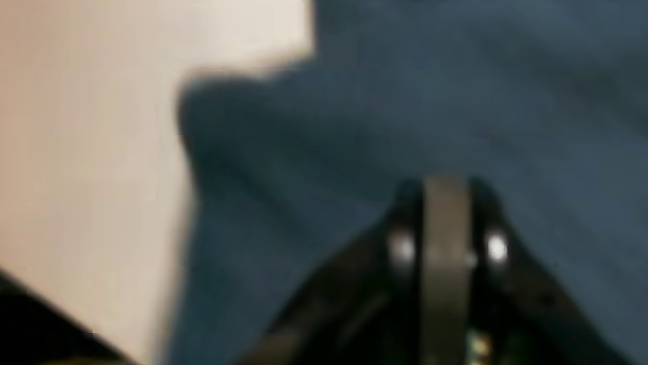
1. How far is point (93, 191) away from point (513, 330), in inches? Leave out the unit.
6.0
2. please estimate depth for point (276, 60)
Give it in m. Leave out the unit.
0.178
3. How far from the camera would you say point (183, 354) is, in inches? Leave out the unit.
6.8
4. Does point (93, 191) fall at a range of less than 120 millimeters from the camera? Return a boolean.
False
